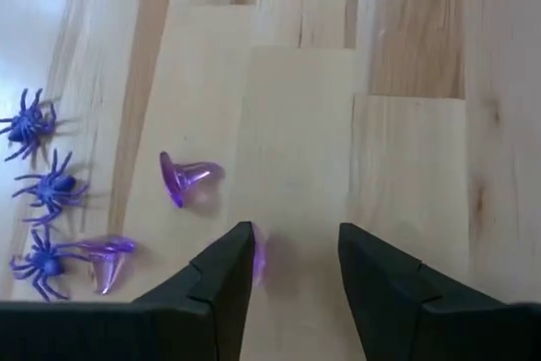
(1) From the camera's view, is the glossy purple spider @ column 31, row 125 to the right of my hand? Reply YES or NO.
Solution: NO
(2) To back the gripper away from the tiny purple spider-like decoration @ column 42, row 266 along the image's horizontal axis, should it move left or right?
Solution: right
(3) On screen, must the tiny purple spider-like decoration move down or up to reach the glossy purple spider?
Solution: up
